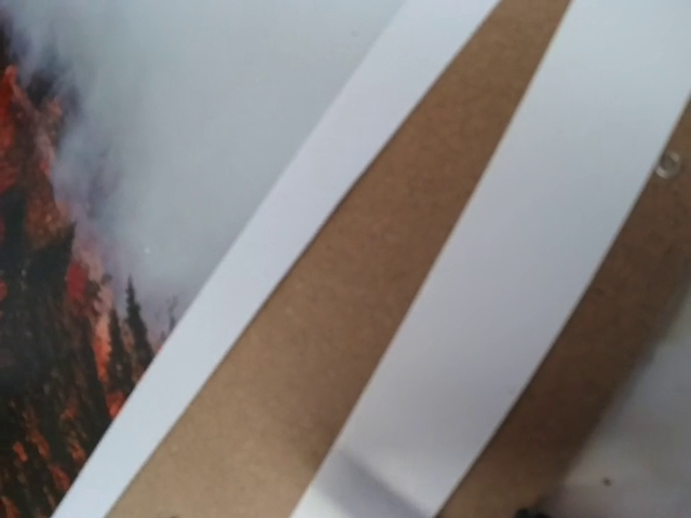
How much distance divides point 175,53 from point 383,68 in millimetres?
63

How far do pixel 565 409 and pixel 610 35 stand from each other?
6.5 centimetres

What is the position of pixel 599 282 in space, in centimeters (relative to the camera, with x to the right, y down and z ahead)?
(4.4, 0.4, 8.8)

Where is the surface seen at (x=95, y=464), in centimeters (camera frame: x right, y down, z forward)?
(-7.6, 6.4, 15.6)

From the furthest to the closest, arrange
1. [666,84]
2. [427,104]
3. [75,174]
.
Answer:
[75,174]
[427,104]
[666,84]

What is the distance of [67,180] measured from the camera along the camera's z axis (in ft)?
0.54

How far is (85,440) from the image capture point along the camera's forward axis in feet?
0.52

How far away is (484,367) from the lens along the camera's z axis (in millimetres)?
98

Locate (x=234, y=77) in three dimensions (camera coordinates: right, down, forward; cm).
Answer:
(-2.5, -4.4, 12.7)

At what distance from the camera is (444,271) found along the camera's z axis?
0.337 feet

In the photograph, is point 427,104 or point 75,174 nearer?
point 427,104

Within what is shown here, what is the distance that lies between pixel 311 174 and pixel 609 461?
80 millimetres

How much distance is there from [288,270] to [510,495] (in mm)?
64

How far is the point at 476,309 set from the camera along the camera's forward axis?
99 mm

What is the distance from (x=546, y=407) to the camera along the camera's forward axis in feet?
0.30

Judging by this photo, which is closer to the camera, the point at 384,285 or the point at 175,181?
the point at 384,285

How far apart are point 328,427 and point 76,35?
0.15 metres

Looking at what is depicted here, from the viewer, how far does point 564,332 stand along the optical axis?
0.09m

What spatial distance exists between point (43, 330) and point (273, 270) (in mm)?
100

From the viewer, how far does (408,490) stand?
0.10m

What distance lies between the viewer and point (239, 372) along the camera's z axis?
0.13m

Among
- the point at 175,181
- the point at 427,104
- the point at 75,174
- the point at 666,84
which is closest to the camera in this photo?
the point at 666,84

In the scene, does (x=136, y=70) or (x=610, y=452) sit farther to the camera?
(x=136, y=70)
